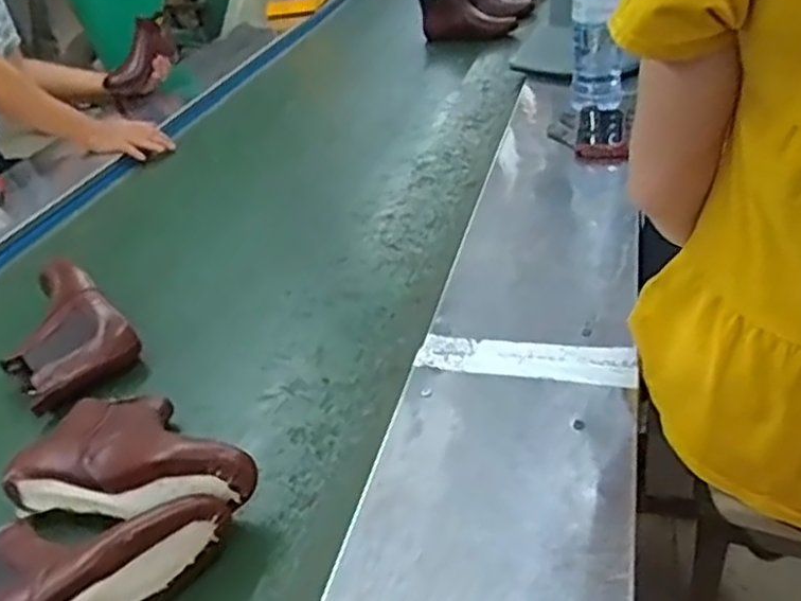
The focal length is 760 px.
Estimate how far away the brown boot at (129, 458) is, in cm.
74.6
